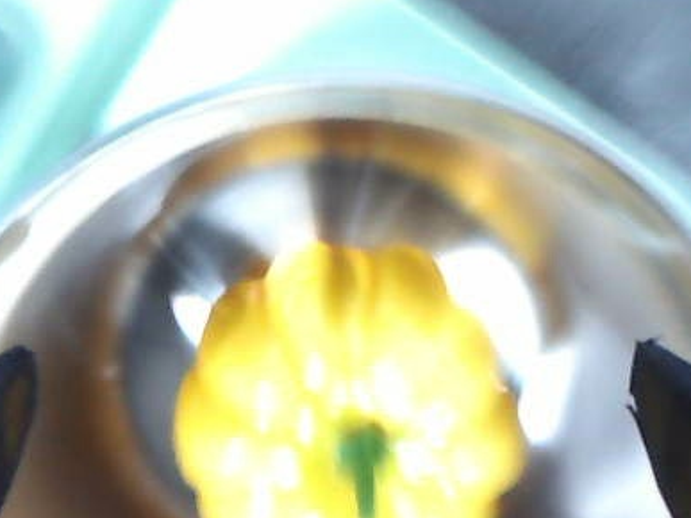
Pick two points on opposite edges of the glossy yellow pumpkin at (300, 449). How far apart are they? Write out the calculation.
Physical span ≈ 7.1 cm
Opposite edges: (197, 496), (494, 364)
Span in pixels = √((494 - 197)² + (496 - 364)²) = 325 px
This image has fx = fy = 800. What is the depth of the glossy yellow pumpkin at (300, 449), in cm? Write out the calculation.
Depth = focal length × physical span / span in pixels = 800 × 7.1 / 325 = 17.5 cm
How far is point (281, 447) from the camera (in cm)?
17.1
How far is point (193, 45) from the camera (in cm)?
19.4
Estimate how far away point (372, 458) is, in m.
0.172
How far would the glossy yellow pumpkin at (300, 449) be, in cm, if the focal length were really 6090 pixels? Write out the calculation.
Depth = focal length × physical span / span in pixels = 6090 × 7.1 / 325 = 133.0 cm
